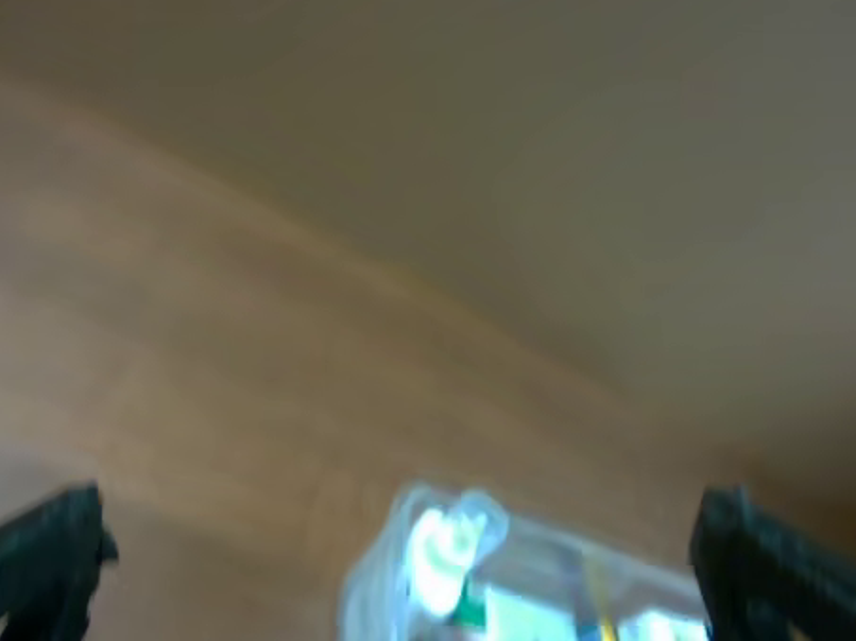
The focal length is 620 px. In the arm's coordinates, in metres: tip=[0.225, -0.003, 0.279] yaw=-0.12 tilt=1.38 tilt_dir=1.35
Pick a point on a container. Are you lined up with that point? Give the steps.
Container: pixel (543, 575)
Spot straight below the gripper: below the image
Offset right in the image: about 0.243 m
Offset up in the image: about 0.159 m
Image right, in the arm's axes = (cos(yaw), sin(yaw)) = (cos(-0.12), sin(-0.12)) = (0.993, -0.120)
Image up, in the arm's axes = (-sin(yaw), cos(yaw)) = (0.120, 0.993)
Move = offset right * image right + offset up * image up = 0.243 * (0.993, -0.120) + 0.159 * (0.120, 0.993) = (0.260, 0.129) m
New position = tip + move = (0.225, -0.003) + (0.260, 0.129) = (0.485, 0.126) m
Length of the move = sqrt(0.260^2 + 0.129^2) = 0.290 m
Lined up (within 0.02 m)? 0.290 >= 0.02, so no
